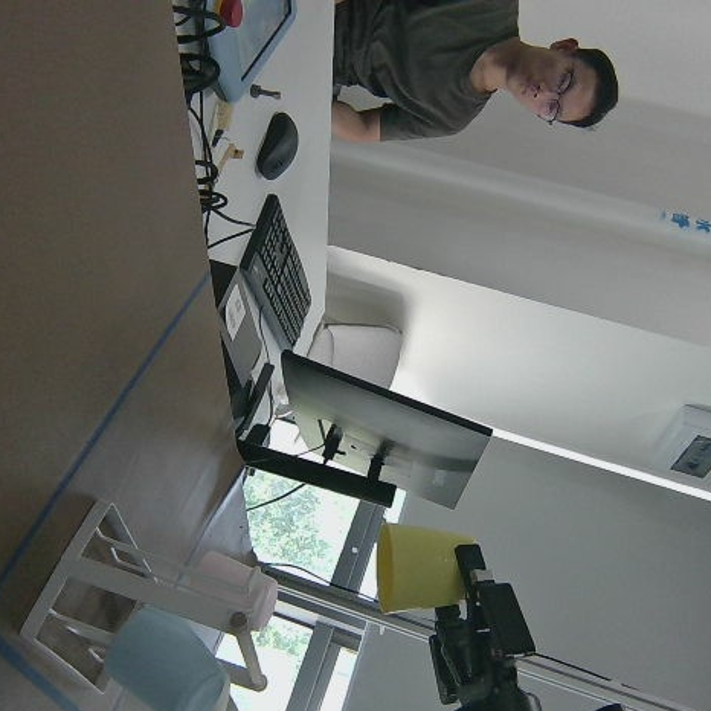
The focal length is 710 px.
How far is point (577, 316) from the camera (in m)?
2.287
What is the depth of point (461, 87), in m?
1.816
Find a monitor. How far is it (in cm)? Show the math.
Position in the image: (374, 431)
Edge pixels: (288, 399), (473, 470)
Apparent size = √((473 − 288)² + (470 − 399)²) = 198 px
Actual size ≈ 31.6 cm
Depth = focal length × actual size ÷ apparent size = 710 × 31.6 ÷ 198 = 113.3 cm
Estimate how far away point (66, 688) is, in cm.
70.6
